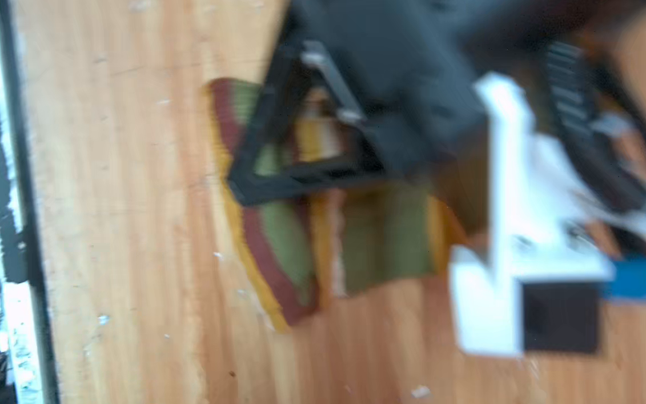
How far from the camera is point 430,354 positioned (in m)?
0.226

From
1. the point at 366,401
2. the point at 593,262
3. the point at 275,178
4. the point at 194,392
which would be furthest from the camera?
the point at 366,401

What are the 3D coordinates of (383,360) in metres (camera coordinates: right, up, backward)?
(0.034, -0.084, -0.213)

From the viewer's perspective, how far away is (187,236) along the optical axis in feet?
0.570

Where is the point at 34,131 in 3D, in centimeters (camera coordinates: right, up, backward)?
(-11.5, 2.6, -15.2)

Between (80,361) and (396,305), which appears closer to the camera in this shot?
(80,361)

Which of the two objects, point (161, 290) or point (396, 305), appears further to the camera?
point (396, 305)

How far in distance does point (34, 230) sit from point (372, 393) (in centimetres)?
18.0

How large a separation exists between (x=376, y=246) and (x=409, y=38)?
0.132 meters

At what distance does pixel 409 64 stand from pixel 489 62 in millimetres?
34

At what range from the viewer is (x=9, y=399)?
15.1cm

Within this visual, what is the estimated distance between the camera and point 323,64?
120 millimetres

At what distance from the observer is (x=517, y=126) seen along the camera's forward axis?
10.8 cm

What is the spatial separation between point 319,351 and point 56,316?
4.72 inches

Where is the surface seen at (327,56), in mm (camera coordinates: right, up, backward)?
(1, 40, -115)

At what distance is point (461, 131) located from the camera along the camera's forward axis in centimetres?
9.1

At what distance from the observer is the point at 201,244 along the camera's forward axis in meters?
0.176

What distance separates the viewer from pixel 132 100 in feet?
0.544

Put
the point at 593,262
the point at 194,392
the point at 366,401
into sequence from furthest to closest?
the point at 366,401 → the point at 194,392 → the point at 593,262

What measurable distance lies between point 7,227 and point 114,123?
57 mm

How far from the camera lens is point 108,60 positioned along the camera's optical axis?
16.2 cm
